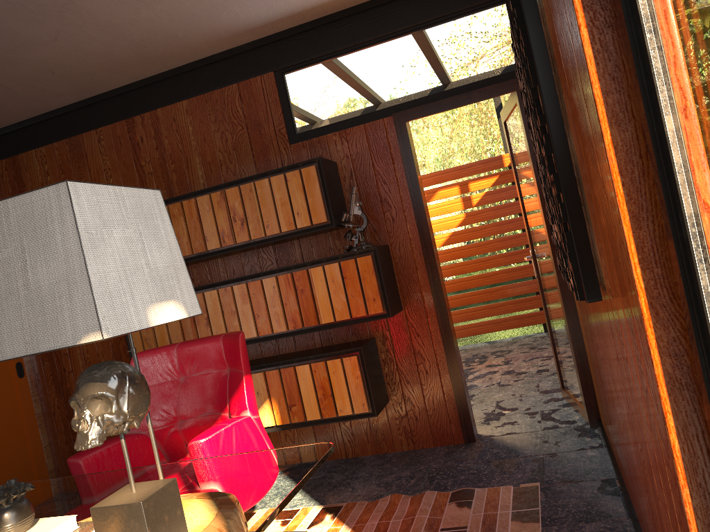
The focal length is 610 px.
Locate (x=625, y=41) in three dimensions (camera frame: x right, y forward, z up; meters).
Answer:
(0.44, 0.99, 0.36)

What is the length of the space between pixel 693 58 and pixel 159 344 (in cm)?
339

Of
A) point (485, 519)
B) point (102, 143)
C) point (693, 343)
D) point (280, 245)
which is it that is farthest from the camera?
point (102, 143)

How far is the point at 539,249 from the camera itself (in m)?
3.76

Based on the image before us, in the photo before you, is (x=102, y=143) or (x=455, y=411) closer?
(x=455, y=411)

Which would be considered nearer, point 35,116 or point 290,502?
point 290,502

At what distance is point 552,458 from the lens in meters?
3.00

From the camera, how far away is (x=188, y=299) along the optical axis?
4.15 feet

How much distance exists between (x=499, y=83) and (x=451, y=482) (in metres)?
2.09

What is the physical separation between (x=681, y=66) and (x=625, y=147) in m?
0.23

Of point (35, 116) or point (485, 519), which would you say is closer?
point (485, 519)

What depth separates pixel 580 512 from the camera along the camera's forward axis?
7.84ft

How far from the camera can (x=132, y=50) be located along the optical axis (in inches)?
136

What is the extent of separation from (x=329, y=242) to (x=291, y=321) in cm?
55

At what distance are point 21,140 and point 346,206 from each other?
2.38 meters

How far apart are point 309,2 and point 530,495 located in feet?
8.89

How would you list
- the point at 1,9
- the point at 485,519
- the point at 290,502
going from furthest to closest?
the point at 290,502, the point at 1,9, the point at 485,519

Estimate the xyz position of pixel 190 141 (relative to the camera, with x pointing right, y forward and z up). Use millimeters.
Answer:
(-1037, 3874, 784)

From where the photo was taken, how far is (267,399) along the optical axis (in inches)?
137

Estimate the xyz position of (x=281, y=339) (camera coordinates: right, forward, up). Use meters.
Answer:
(-0.45, 3.78, -0.45)

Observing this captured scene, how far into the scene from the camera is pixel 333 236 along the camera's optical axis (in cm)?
365

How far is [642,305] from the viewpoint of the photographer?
1024mm

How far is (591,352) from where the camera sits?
9.10 feet
